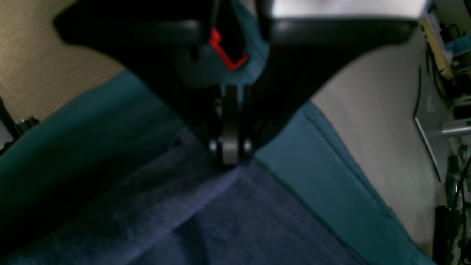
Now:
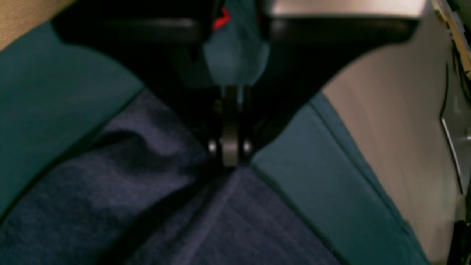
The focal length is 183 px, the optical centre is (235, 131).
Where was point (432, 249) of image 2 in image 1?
[416, 231]
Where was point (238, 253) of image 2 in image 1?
[270, 243]
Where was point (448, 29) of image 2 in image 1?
[423, 32]
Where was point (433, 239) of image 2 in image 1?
[415, 223]
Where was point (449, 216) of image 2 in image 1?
[430, 202]
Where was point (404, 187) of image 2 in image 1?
[386, 180]
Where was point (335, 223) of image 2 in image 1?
[335, 214]
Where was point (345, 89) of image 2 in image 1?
[335, 103]
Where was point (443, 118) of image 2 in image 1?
[416, 117]
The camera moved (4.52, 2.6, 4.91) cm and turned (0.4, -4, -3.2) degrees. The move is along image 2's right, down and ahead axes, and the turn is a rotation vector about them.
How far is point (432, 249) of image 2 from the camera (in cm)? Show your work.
Same point in image 1: (416, 231)
Lens distortion: too large to triangulate
Estimated depth ≈ 41.3 cm
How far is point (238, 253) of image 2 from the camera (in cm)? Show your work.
Same point in image 1: (270, 243)
Lens distortion: too large to triangulate
Estimated depth ≈ 16.6 cm
